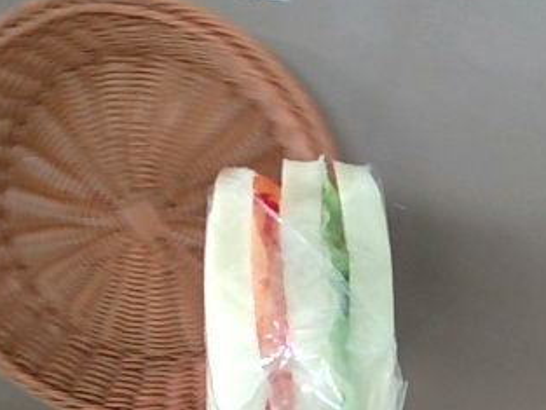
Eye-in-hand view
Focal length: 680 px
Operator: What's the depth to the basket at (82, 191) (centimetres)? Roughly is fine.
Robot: 50
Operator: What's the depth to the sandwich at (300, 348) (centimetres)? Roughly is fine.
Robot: 15
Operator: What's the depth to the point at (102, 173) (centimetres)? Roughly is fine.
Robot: 50
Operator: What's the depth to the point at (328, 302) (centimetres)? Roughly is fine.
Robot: 16
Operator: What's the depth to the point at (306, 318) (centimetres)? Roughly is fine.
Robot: 16
